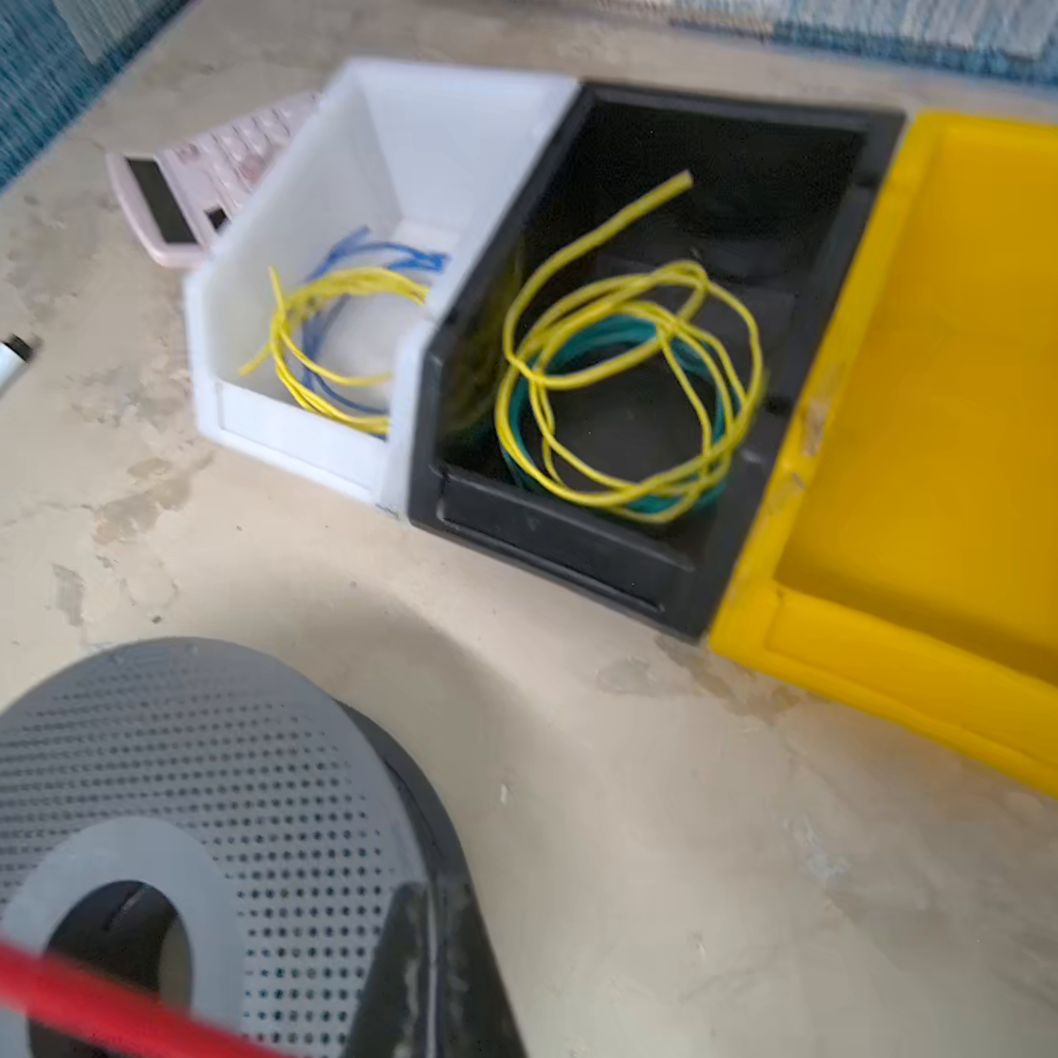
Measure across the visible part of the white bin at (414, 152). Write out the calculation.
Real span ≈ 18.7 cm
Edges: (269, 463), (431, 64)
Span in pixels = √((431 − 269)² + (463 − 64)²) = 431 px
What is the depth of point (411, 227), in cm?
35.3
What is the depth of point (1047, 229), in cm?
21.9
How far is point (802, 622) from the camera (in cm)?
19.9
